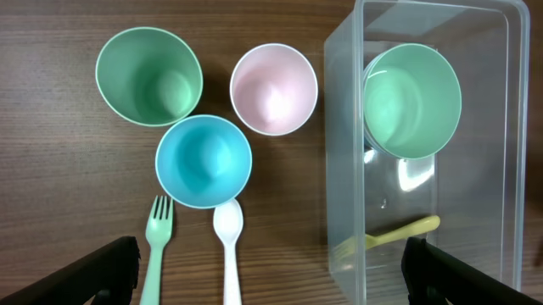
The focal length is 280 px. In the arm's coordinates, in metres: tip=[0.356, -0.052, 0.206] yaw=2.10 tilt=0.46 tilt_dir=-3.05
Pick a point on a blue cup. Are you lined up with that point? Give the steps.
Blue cup: at (204, 156)
Going straight down, the gripper lands at: (237, 186)
Error right in the image ≈ -0.030 m
Error up in the image ≈ 0.021 m
Image right, in the arm's axes = (cos(yaw), sin(yaw)) = (cos(2.10), sin(2.10)) = (-0.505, 0.863)
Image up, in the arm's axes = (-sin(yaw), cos(yaw)) = (-0.863, -0.505)
Move = error right × image right + error up × image up = -0.030 × (-0.505, 0.863) + 0.021 × (-0.863, -0.505) = (-0.003, -0.036) m
New position = tip + move = (0.356, -0.052) + (-0.003, -0.036) = (0.353, -0.088) m
Distance to move = √((-0.003)² + (-0.036)²) = 0.036 m
Lined up (within 0.02 m)? 0.036 ≥ 0.02, so no
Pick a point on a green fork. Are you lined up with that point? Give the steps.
Green fork: at (161, 216)
Going straight down, the gripper lands at: (237, 186)
Error right in the image ≈ -0.074 m
Error up in the image ≈ -0.044 m
Image right, in the arm's axes = (cos(yaw), sin(yaw)) = (cos(2.10), sin(2.10)) = (-0.505, 0.863)
Image up, in the arm's axes = (-sin(yaw), cos(yaw)) = (-0.863, -0.505)
Move = error right × image right + error up × image up = -0.074 × (-0.505, 0.863) + (-0.044) × (-0.863, -0.505) = (0.075, -0.042) m
New position = tip + move = (0.356, -0.052) + (0.075, -0.042) = (0.431, -0.094) m
Distance to move = √(0.075² + (-0.042)²) = 0.086 m
Lined up (within 0.02 m)? 0.086 ≥ 0.02, so no
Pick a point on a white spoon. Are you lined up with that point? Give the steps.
White spoon: at (229, 215)
Going straight down, the gripper lands at: (237, 186)
Error right in the image ≈ -0.003 m
Error up in the image ≈ -0.045 m
Image right, in the arm's axes = (cos(yaw), sin(yaw)) = (cos(2.10), sin(2.10)) = (-0.505, 0.863)
Image up, in the arm's axes = (-sin(yaw), cos(yaw)) = (-0.863, -0.505)
Move = error right × image right + error up × image up = -0.003 × (-0.505, 0.863) + (-0.045) × (-0.863, -0.505) = (0.040, 0.020) m
New position = tip + move = (0.356, -0.052) + (0.040, 0.020) = (0.396, -0.032) m
Distance to move = √(0.040² + 0.020²) = 0.045 m
Lined up (within 0.02 m)? 0.045 ≥ 0.02, so no
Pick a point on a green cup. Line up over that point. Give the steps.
Green cup: at (411, 85)
Going straight down, the gripper lands at: (237, 186)
Error right in the image ≈ 0.212 m
Error up in the image ≈ 0.107 m
Image right, in the arm's axes = (cos(yaw), sin(yaw)) = (cos(2.10), sin(2.10)) = (-0.505, 0.863)
Image up, in the arm's axes = (-sin(yaw), cos(yaw)) = (-0.863, -0.505)
Move = error right × image right + error up × image up = 0.212 × (-0.505, 0.863) + 0.107 × (-0.863, -0.505) = (-0.199, 0.129) m
New position = tip + move = (0.356, -0.052) + (-0.199, 0.129) = (0.157, 0.077) m
Distance to move = √((-0.199)² + 0.129²) = 0.237 m
Lined up before the move (within 0.02 m)? 0.237 ≥ 0.02, so no
